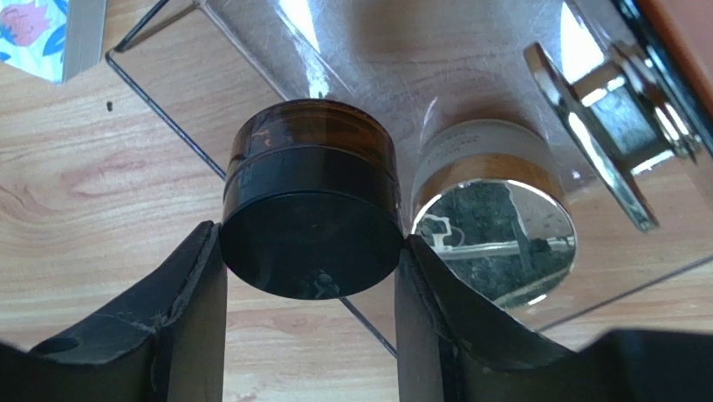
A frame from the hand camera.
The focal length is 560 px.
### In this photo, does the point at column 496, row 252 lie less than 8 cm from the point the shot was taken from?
No.

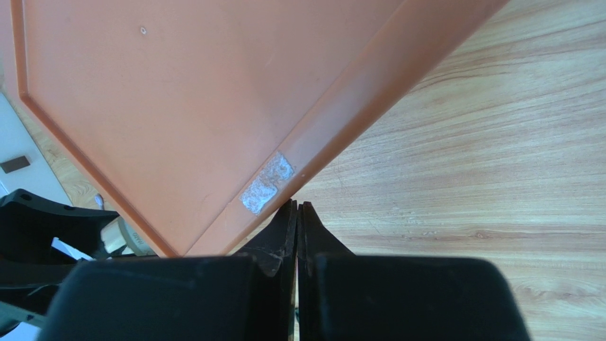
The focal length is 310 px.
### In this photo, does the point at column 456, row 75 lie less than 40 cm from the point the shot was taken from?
Yes.

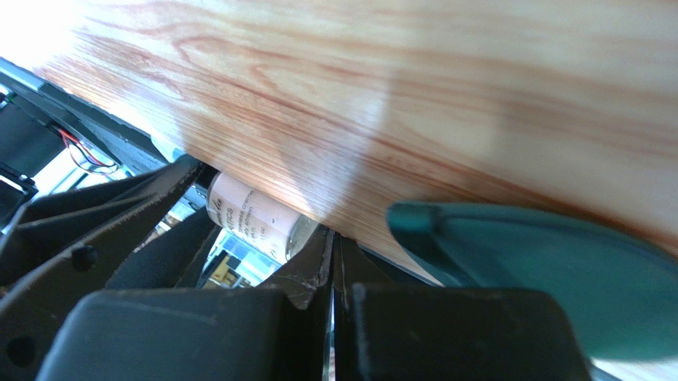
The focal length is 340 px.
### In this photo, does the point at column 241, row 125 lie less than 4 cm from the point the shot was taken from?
No.

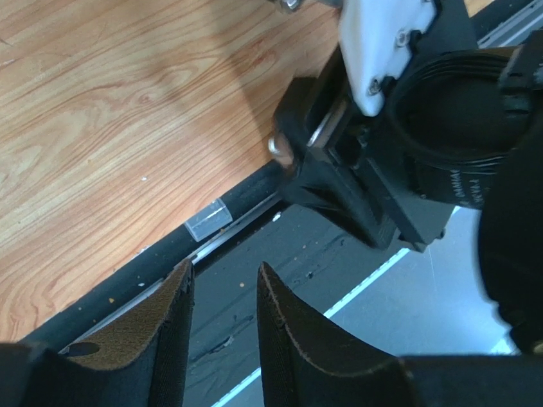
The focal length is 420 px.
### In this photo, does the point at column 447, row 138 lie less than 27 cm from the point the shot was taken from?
Yes.

